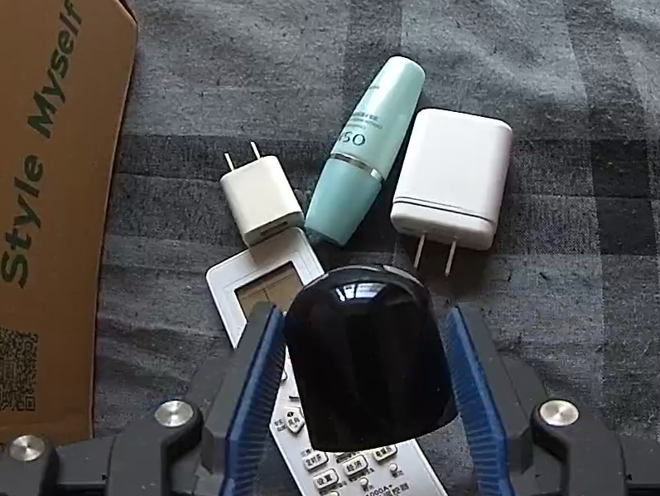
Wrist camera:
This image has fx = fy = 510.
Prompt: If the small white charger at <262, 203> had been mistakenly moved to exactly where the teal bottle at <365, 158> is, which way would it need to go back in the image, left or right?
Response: Left.

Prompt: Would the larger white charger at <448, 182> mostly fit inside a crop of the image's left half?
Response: No.

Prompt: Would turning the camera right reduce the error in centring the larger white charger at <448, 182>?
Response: Yes.

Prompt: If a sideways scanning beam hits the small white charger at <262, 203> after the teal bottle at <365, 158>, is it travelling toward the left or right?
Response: Left.

